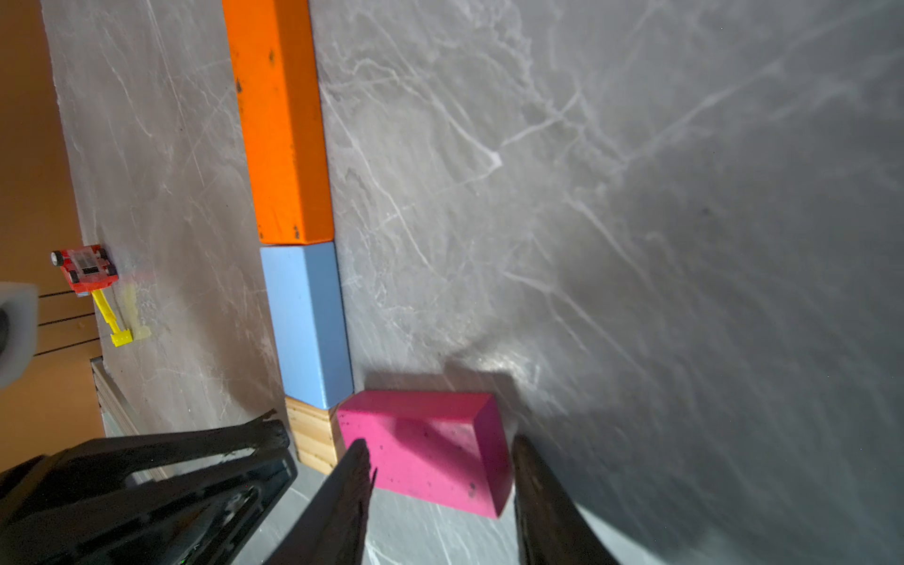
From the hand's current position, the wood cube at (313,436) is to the left.
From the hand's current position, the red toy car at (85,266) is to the left.
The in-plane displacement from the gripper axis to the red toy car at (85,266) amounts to 31.6cm to the left and 3.0cm down.
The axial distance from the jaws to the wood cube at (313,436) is 2.7cm.
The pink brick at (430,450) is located 0.5cm from the end effector's fingertips.
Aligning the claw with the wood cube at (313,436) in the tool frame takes 5.4cm to the left and 2.6cm down.
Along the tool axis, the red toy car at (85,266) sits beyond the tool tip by 18.6cm.
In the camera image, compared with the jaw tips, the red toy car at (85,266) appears higher.
